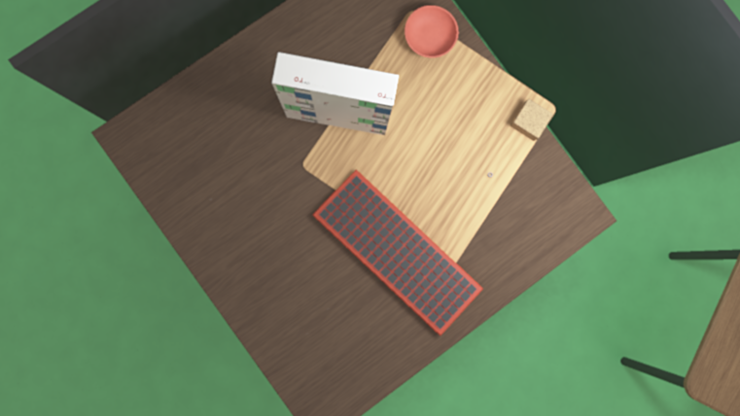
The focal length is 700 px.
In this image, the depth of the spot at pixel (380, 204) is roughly 1.4 meters.
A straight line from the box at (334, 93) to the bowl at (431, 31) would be 0.4 meters long.
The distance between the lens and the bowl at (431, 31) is 1.5 meters.
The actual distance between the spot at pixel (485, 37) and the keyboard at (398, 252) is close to 1.1 meters.
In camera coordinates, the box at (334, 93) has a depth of 1.2 meters.
